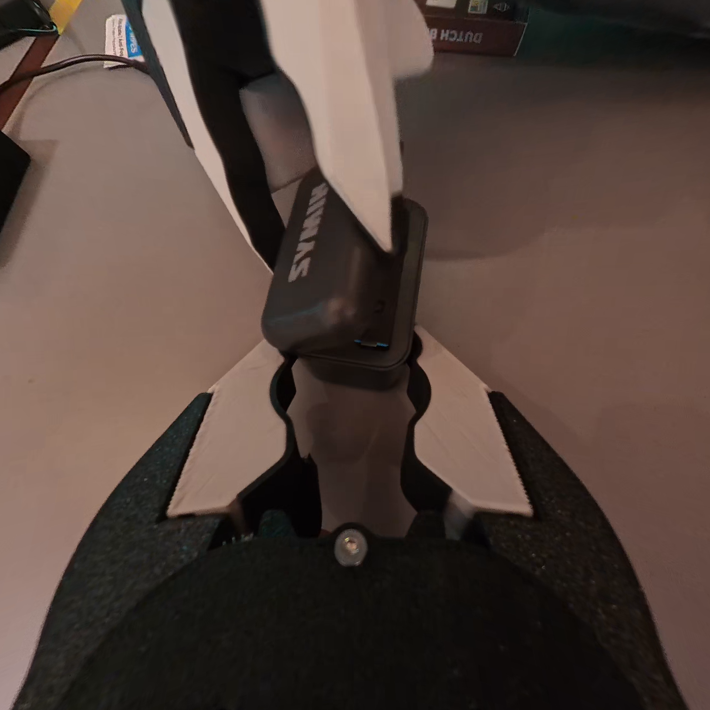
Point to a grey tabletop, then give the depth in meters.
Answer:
(557, 307), 0.160 meters

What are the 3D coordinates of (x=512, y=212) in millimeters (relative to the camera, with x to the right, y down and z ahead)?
(94, -85, 178)

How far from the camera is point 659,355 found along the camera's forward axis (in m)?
0.150

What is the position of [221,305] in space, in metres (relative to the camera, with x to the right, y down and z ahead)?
(-0.076, -0.028, 0.170)

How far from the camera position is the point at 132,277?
178 millimetres

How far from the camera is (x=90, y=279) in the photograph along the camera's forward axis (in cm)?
17.9

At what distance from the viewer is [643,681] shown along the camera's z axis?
0.135 feet

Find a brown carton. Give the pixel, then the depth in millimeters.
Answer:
(476,34), 208 millimeters

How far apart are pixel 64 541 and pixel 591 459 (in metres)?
0.248

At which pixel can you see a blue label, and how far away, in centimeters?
[119, 42], 23.5 centimeters

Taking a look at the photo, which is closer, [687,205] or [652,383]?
[652,383]

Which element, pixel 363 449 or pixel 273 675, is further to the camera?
pixel 363 449

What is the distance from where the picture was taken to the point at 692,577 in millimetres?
123

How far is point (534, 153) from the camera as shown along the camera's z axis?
0.622 ft

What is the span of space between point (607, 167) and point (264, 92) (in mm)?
204

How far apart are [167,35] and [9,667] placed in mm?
251

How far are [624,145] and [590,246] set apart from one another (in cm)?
8.2

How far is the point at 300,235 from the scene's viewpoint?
10.0 centimetres

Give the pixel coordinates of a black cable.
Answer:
(77, 61)

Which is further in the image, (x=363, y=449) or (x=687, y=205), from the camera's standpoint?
(x=687, y=205)

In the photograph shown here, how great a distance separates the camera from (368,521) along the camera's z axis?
0.445ft
